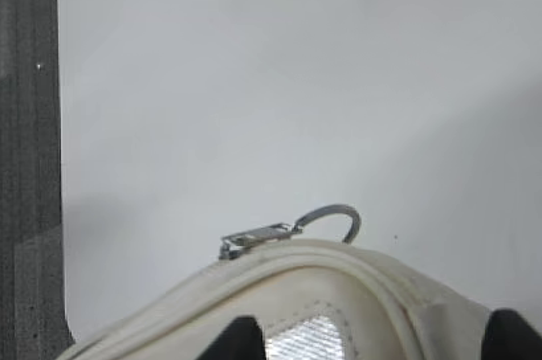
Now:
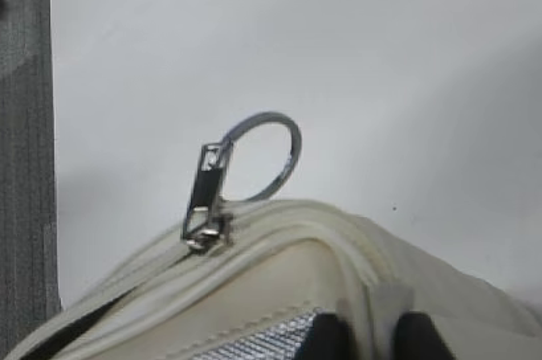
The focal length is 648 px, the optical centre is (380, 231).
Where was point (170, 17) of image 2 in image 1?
[177, 53]
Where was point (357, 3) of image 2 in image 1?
[359, 48]
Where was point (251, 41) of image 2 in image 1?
[257, 79]
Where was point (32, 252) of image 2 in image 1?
[1, 273]
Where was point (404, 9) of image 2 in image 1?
[404, 56]
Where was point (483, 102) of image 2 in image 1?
[477, 142]
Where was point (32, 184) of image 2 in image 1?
[2, 204]
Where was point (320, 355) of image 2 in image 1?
on the gripper
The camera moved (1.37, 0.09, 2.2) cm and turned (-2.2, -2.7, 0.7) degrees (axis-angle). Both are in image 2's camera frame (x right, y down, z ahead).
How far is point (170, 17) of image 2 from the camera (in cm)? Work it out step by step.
Match in image 1: (177, 53)
Lens distortion: small
Without the rotation = (177, 53) rotated by (2.2, 2.7, -0.7) degrees = (206, 31)
Disparity in x = 206 - 170 = 36 px
Pixels from centre = 206 - 380 = -174 px
Depth = (focal length · move right - pixels from centre · move ahead) / disparity = (648 · 1.37 - (-174) · 2.2) / 36 = (887.76 - (-382.8)) / 36 = 1270.56 / 36 = 35.3 cm
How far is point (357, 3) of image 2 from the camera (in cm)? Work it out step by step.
Match in image 1: (359, 48)
Lens distortion: small
Without the rotation = (359, 48) rotated by (2.2, 2.7, -0.7) degrees = (387, 21)
Disparity in x = 387 - 357 = 30 px
Pixels from centre = 387 - 380 = 7 px
Depth = (focal length · move right - pixels from centre · move ahead) / disparity = (648 · 1.37 - 7 · 2.2) / 30 = (887.76 - 15.4) / 30 = 872.36 / 30 = 29.1 cm
